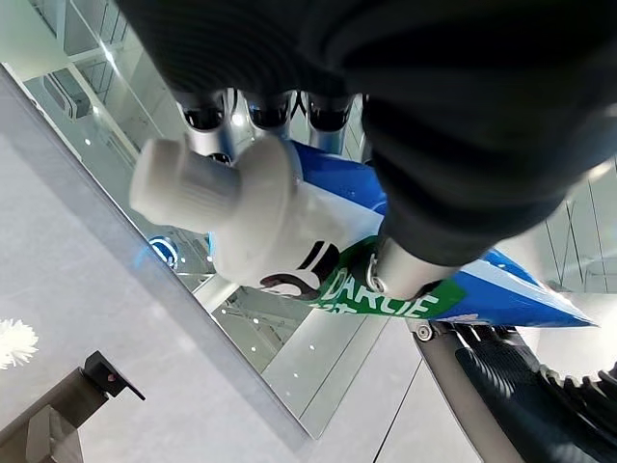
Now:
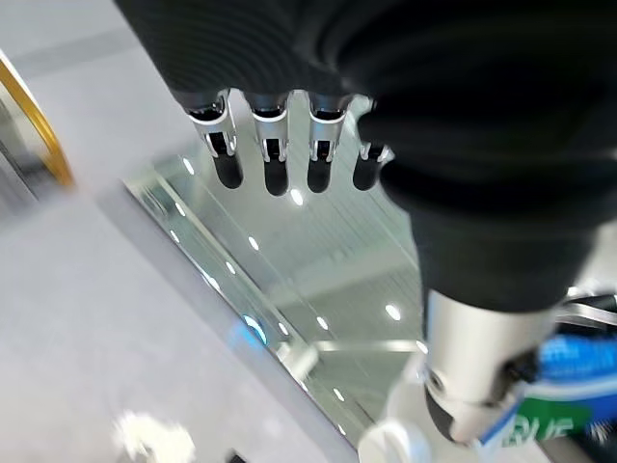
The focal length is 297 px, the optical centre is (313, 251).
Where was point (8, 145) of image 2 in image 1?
out of view
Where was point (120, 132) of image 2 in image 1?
out of view
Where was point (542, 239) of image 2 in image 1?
on the gripper
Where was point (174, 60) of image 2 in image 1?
on the gripper
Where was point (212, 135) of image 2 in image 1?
on the gripper
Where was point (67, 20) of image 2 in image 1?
out of view
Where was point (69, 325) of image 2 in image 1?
out of view
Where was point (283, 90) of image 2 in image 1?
on the gripper
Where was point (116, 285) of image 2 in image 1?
out of view
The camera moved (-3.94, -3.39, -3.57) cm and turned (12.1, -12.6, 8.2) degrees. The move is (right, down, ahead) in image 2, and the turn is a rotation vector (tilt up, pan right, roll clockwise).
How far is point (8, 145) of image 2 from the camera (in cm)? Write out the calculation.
Same point in image 1: out of view, so can't triangulate
Estimated depth: about 35.0 cm
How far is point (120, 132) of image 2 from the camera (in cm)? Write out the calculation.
Same point in image 1: out of view, so can't triangulate
Estimated depth: about 46.8 cm
